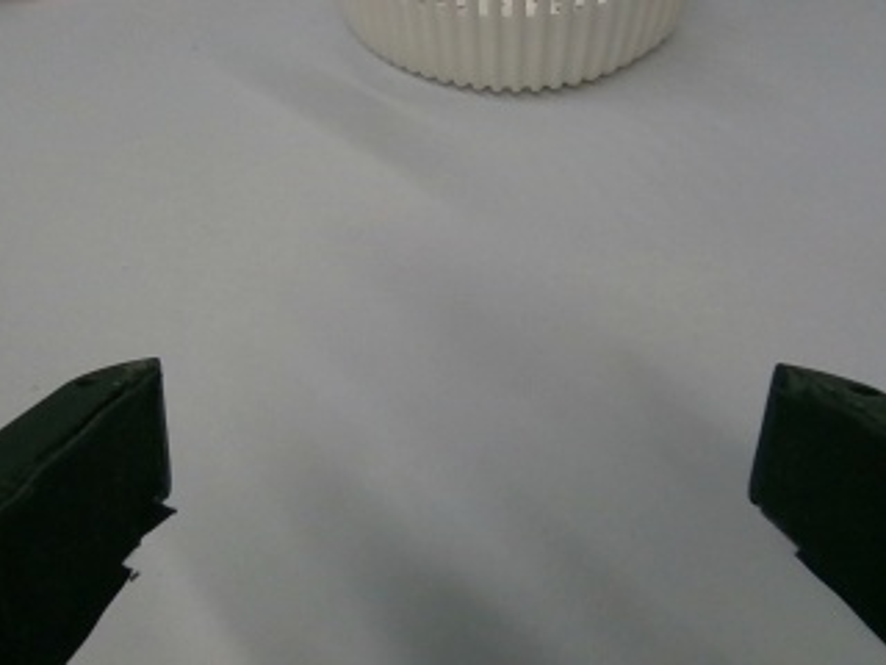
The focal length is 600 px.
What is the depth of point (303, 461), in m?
0.151
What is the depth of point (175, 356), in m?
0.176
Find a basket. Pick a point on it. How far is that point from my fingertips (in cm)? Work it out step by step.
Where the fingertips would meet: pixel (445, 367), depth ≈ 11.2 cm
Basket: pixel (519, 42), depth ≈ 20.7 cm
Forward = object depth - fingertip depth = 20.7 - 11.2 = 9.5 cm
Right of the fingertips ≈ 3.3 cm
Down from the fingertips ≈ -10.6 cm
Total distance = √(forward² + right² + down²) = √(9.5² + 3.3² + (-10.6)²) = 14.6 cm
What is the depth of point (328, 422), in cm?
15.7
